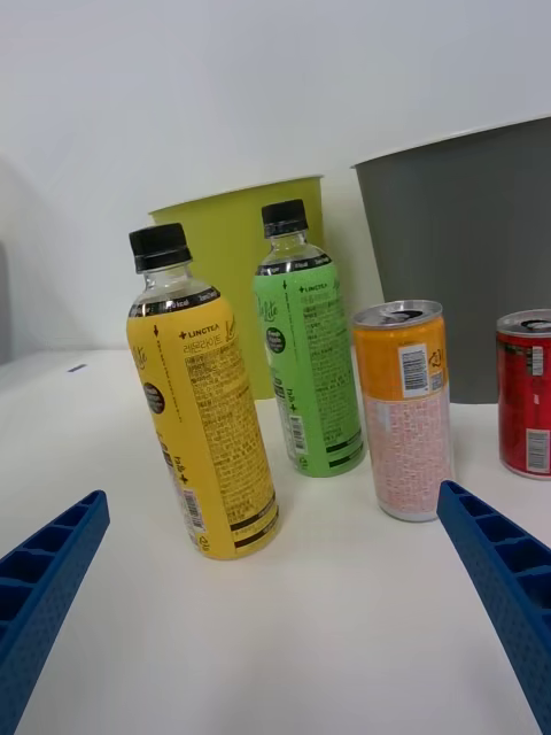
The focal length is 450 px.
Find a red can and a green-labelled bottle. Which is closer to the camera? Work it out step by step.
Red can: at (522, 346), depth ≈ 27.4 cm
Green-labelled bottle: at (303, 323), depth ≈ 30.8 cm
Comparison: 27.4 < 30.8
Closer: red can
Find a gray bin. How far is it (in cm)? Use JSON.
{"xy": [479, 227], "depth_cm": 34.9}
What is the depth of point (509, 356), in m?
0.284
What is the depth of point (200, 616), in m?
0.252
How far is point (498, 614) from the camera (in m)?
0.102
